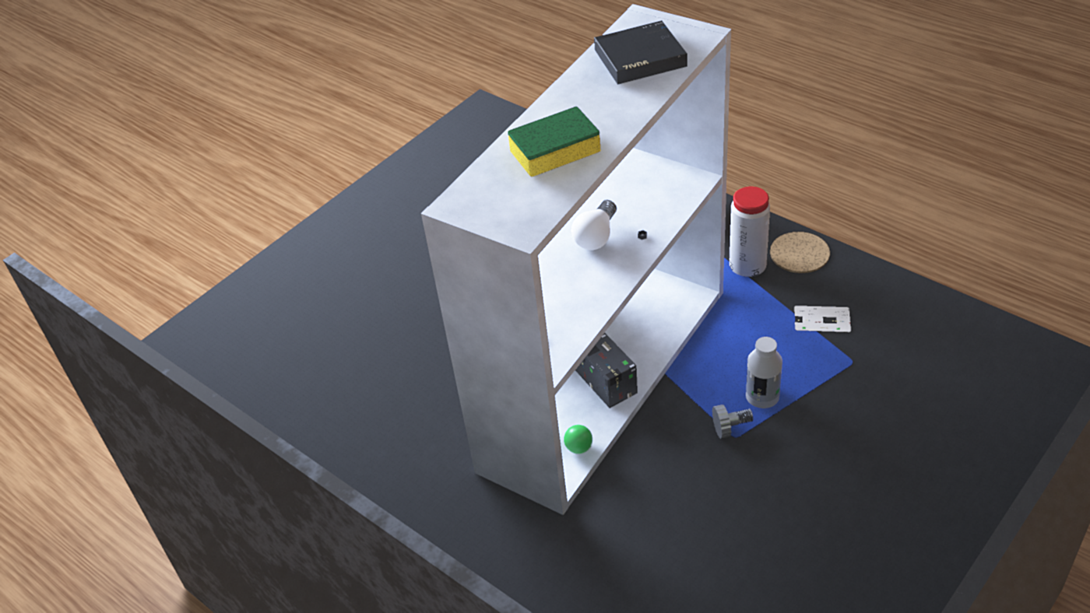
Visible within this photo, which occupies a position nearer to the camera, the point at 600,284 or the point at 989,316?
the point at 600,284

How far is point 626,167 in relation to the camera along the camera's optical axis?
181.0 centimetres

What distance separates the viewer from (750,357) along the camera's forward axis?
1746 mm

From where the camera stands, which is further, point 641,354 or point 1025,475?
point 641,354

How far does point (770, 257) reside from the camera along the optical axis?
2.019 meters

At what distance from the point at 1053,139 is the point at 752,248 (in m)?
1.606

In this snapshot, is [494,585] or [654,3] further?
[654,3]

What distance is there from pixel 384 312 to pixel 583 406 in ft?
1.352

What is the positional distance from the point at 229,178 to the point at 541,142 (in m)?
2.103

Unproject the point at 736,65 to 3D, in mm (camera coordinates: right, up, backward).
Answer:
(562, 709, -3501)

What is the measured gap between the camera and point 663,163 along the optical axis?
180.9 cm

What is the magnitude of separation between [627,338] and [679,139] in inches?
12.98

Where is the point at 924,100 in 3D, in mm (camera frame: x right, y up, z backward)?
(1055, 572, -3306)

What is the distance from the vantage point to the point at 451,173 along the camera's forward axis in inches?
88.81

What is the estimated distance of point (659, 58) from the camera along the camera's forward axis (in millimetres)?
1540

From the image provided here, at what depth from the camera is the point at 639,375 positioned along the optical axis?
1836 mm

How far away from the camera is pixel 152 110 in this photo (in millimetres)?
3591
